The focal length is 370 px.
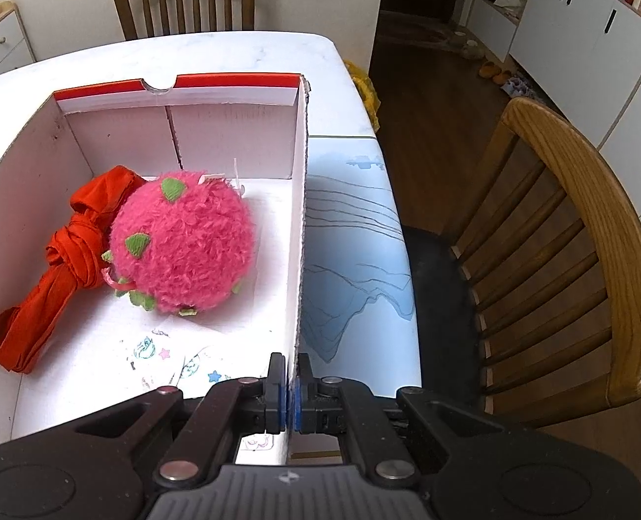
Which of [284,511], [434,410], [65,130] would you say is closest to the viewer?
[284,511]

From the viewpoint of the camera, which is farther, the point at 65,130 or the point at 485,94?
the point at 485,94

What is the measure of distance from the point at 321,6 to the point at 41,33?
3.298 ft

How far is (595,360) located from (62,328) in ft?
4.649

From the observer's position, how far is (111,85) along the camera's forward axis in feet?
0.700

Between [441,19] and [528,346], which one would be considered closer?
[528,346]

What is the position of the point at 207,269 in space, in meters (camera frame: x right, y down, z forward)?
(-0.064, 0.005, 0.201)

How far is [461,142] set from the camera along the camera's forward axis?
155.3cm

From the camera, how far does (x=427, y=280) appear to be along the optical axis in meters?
0.629

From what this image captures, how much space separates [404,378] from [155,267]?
0.171 metres

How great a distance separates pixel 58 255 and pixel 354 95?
34.8 cm

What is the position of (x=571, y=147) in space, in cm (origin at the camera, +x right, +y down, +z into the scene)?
(33.2, -14.8, 38.0)

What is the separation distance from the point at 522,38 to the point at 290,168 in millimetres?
2325

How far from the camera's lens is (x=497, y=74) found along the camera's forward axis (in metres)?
1.931

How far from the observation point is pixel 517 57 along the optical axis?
5.993ft

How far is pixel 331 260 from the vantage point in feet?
0.898

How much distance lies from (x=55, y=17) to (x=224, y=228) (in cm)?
131.5

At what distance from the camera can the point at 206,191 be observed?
8.20 inches

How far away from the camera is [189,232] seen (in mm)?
193

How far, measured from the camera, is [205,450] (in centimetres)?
5.8

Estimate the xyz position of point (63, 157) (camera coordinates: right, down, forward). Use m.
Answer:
(-0.208, -0.087, 0.238)

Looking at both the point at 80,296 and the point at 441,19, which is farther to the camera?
the point at 441,19

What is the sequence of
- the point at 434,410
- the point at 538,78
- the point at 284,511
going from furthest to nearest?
the point at 538,78 > the point at 434,410 > the point at 284,511
